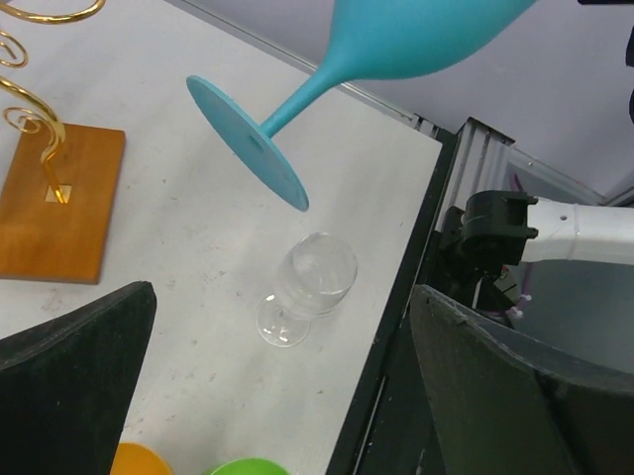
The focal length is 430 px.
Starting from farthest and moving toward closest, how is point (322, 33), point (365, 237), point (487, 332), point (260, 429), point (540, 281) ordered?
point (322, 33)
point (540, 281)
point (365, 237)
point (260, 429)
point (487, 332)

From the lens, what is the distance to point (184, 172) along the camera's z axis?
1.892ft

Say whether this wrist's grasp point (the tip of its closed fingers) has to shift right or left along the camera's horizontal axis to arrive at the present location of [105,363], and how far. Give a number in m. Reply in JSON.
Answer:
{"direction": "left", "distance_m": 0.043}

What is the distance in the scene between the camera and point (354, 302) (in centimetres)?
56.1

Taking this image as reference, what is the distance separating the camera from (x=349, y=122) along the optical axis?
0.705 m

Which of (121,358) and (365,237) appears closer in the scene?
(121,358)

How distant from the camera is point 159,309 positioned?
0.486 metres

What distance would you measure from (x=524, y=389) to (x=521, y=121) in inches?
30.22

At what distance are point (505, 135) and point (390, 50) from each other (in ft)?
2.186

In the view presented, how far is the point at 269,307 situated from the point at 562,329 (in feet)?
1.414

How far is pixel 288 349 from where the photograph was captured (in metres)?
0.508

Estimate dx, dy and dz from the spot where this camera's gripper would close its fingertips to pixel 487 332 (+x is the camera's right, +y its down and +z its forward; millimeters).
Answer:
(51, 3, -50)

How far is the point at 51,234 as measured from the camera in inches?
18.45

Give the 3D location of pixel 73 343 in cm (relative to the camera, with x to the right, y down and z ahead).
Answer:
(-5.5, 2.4, 9.4)

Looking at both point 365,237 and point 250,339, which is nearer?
point 250,339

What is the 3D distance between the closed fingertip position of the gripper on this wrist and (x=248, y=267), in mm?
399

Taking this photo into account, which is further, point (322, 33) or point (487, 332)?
point (322, 33)

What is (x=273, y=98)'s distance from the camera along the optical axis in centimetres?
68.2

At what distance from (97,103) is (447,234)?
1.747 feet

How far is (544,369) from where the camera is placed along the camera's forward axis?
77mm

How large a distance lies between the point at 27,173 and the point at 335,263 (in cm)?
39.2

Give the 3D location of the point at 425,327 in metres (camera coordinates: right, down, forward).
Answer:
(0.033, 0.028, 0.133)

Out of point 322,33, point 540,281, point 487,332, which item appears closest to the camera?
point 487,332

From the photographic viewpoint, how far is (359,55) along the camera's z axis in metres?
0.188

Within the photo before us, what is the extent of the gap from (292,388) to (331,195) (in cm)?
27.7

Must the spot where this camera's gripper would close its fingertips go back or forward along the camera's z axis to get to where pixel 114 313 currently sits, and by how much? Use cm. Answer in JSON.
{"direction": "back", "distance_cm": 3.4}

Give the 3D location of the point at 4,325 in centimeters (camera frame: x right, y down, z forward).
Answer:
(-33.1, 9.3, 43.2)
